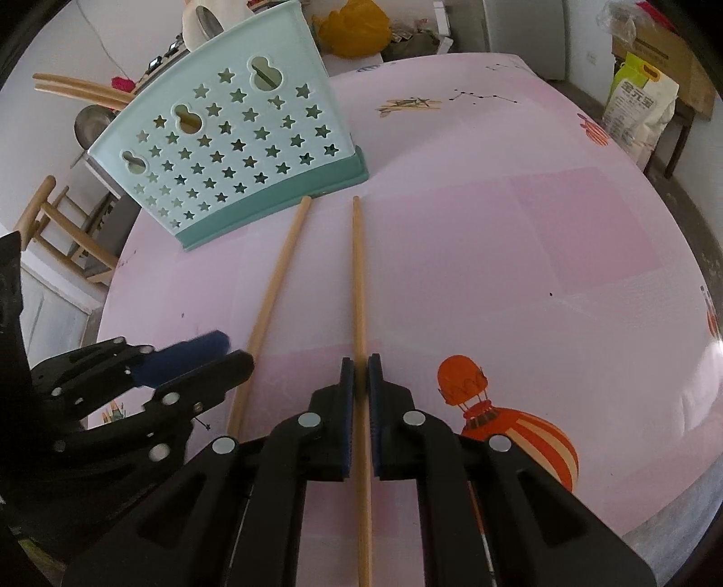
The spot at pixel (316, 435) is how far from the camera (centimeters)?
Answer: 7.4
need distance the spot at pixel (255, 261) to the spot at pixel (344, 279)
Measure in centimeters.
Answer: 7.5
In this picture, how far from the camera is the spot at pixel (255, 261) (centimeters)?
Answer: 19.1
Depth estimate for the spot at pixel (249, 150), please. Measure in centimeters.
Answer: 16.1
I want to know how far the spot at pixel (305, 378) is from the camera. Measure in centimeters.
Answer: 13.9
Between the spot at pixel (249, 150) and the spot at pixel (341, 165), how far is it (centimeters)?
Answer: 6.8
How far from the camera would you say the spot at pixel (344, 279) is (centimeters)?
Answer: 16.1
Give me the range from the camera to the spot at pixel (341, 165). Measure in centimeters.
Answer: 18.6
